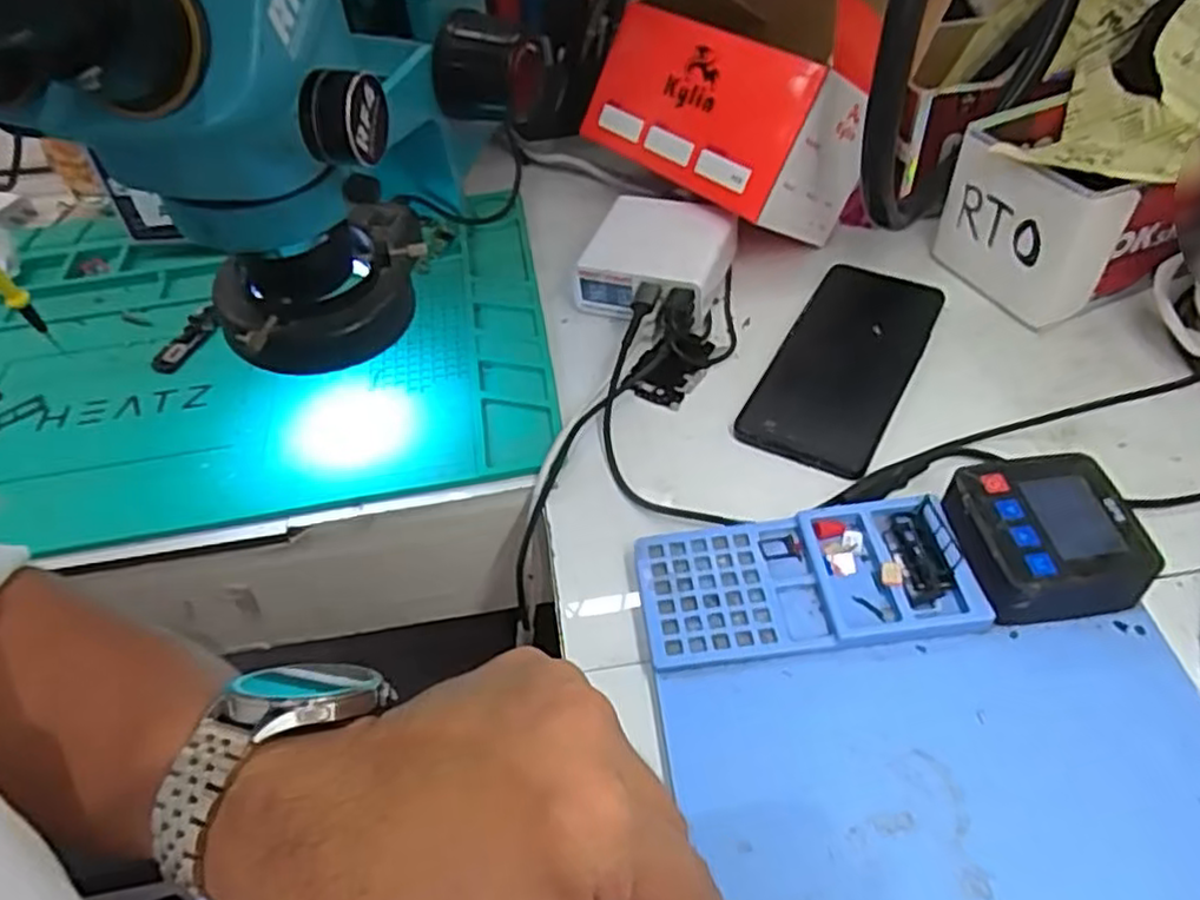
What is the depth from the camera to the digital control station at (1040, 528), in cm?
36.9
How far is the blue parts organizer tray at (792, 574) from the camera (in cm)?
37.0
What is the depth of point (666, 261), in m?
0.511
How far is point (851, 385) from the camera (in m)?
0.477
